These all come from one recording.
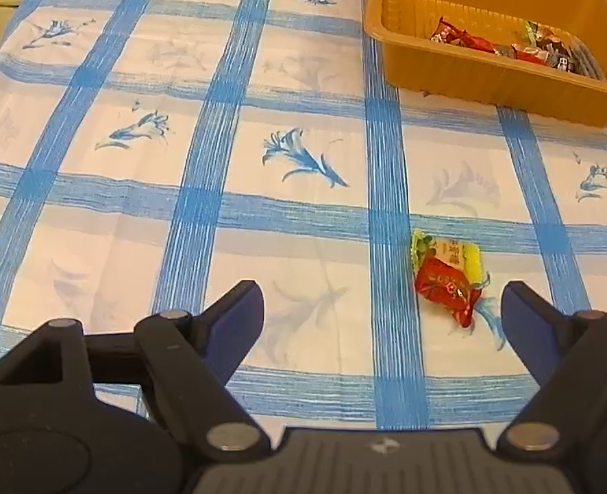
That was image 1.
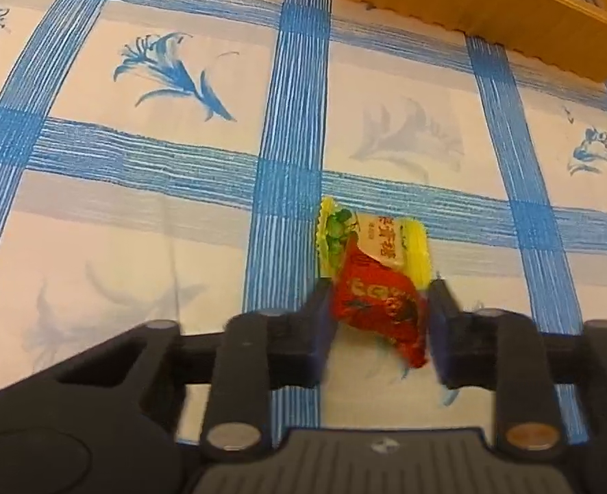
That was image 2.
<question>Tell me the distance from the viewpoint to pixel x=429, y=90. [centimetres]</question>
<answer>25.3</answer>
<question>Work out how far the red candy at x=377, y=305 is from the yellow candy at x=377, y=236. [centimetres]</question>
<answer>3.7</answer>
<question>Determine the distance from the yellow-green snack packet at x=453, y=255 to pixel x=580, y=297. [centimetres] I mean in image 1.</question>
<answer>9.5</answer>
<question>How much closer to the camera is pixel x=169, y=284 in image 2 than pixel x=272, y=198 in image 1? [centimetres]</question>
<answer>15.3</answer>
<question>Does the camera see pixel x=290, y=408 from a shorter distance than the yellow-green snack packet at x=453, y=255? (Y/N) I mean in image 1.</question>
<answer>Y</answer>
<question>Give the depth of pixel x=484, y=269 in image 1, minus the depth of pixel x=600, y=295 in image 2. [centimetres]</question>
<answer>9.8</answer>
